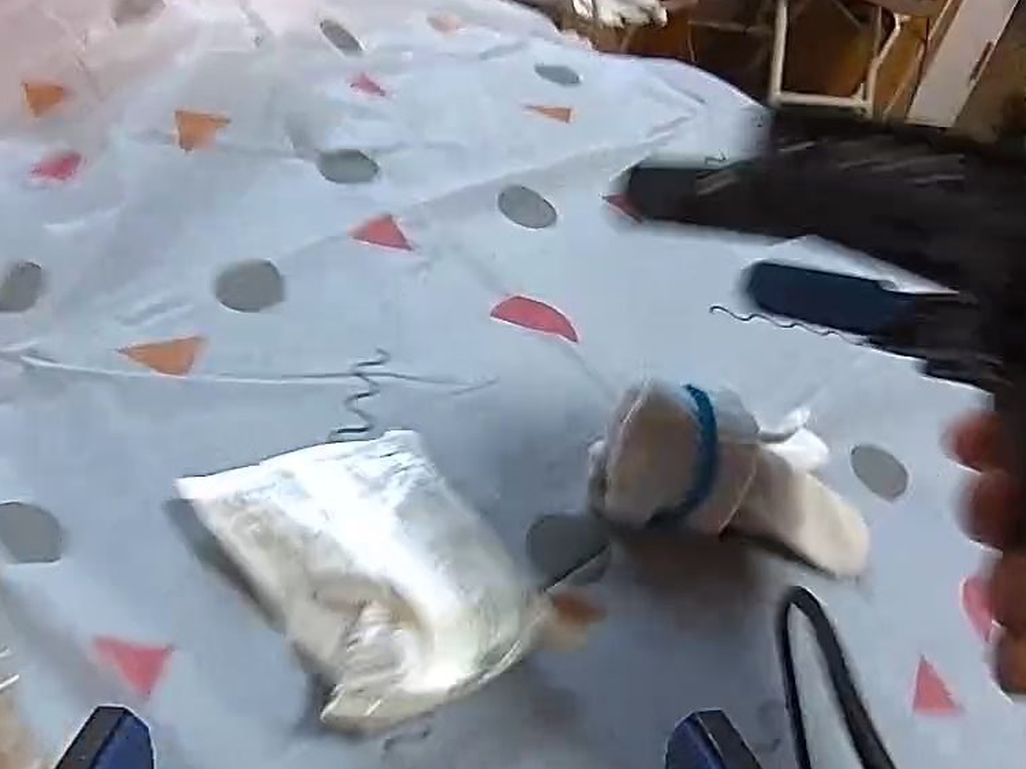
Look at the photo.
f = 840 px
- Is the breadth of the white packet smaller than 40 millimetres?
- nope
